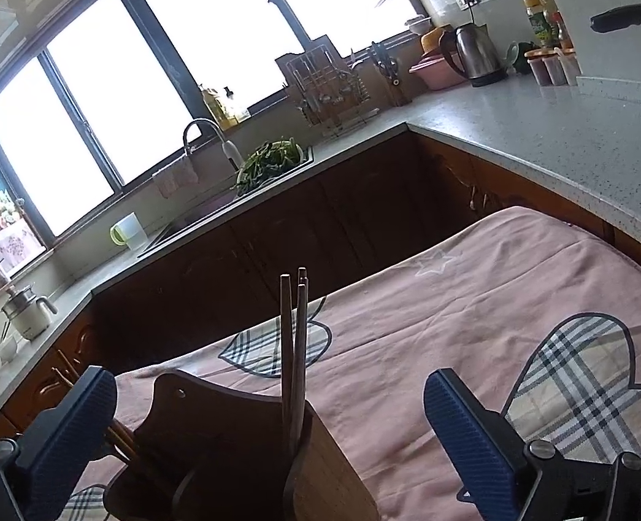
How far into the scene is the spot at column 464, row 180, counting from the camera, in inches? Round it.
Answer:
roughly 35 in
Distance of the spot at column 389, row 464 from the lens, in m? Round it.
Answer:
roughly 0.28 m
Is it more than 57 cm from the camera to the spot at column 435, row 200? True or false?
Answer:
true
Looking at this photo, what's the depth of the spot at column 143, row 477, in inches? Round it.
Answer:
roughly 8 in
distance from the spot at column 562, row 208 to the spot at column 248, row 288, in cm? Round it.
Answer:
roughly 116 cm
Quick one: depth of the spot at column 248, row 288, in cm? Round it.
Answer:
roughly 142 cm
